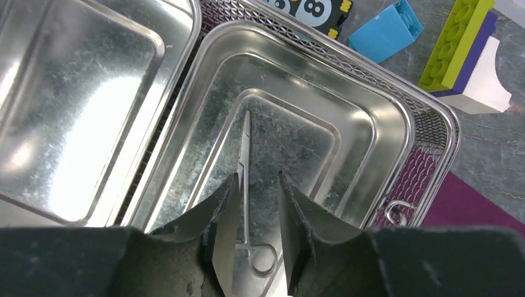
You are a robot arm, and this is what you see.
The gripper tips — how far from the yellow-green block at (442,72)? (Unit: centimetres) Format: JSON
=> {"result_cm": 17.7}
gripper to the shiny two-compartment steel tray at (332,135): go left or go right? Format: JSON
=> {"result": "right"}
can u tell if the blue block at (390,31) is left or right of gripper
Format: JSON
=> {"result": "right"}
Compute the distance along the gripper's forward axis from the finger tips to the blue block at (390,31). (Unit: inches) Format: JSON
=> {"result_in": 4.4}
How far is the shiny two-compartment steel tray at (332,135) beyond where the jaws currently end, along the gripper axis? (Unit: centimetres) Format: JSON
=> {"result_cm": 7.1}
